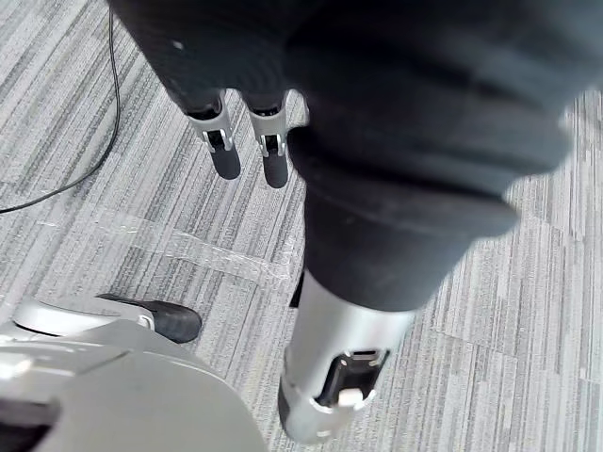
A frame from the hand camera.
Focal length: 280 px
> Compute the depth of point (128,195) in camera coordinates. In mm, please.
549
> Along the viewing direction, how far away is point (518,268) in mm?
866
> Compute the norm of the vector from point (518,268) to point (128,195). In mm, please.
1043
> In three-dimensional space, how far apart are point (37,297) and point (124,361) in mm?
500
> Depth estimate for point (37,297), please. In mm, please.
486
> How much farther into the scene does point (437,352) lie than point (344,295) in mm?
636
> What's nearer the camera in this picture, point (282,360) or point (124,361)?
point (124,361)
